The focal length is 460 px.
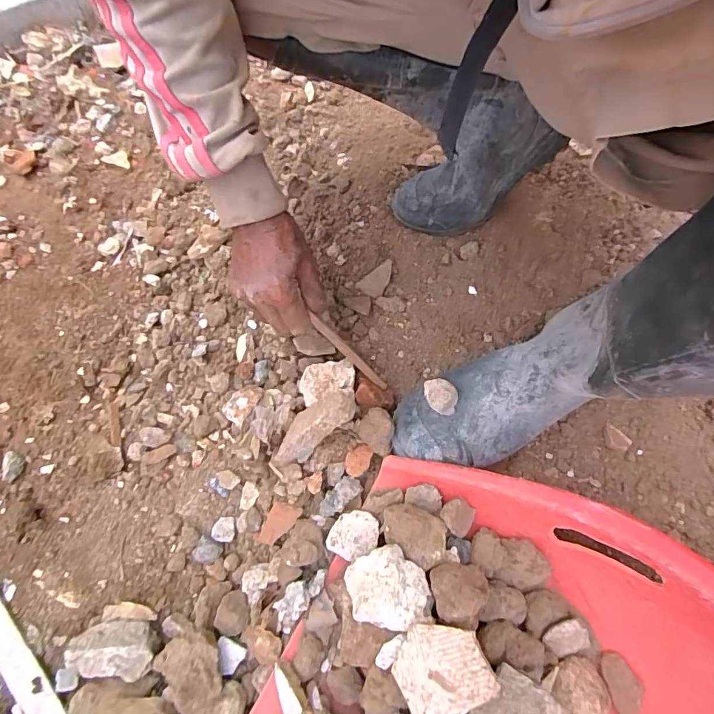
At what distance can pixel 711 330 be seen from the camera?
0.695 ft

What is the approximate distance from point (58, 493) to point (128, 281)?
0.274 metres

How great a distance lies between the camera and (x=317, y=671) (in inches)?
15.98

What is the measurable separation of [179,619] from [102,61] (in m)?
0.925

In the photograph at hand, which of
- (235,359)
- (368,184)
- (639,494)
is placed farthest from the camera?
(368,184)

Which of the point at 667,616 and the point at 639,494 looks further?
the point at 639,494

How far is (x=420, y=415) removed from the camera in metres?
0.465

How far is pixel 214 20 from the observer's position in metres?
0.353

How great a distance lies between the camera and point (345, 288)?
0.583 metres

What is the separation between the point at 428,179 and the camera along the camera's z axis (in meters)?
0.622

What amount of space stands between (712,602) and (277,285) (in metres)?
0.414

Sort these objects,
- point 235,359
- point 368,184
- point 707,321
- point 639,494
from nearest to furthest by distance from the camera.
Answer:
point 707,321
point 639,494
point 235,359
point 368,184

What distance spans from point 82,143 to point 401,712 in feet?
2.883

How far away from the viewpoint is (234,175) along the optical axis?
0.407 m

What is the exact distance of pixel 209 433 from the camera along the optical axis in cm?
51.0

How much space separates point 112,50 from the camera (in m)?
0.841

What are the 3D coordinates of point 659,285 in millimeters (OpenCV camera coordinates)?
(169, -40, 252)

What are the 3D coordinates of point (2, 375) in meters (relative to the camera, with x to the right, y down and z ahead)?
(-0.447, 0.023, 0.582)

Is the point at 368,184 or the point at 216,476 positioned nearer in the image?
the point at 216,476

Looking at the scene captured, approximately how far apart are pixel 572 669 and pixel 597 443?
0.221 meters

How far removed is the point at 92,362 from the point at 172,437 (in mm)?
158

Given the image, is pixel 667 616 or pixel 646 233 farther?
pixel 646 233

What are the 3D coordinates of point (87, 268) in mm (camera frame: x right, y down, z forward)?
(-372, -122, 635)
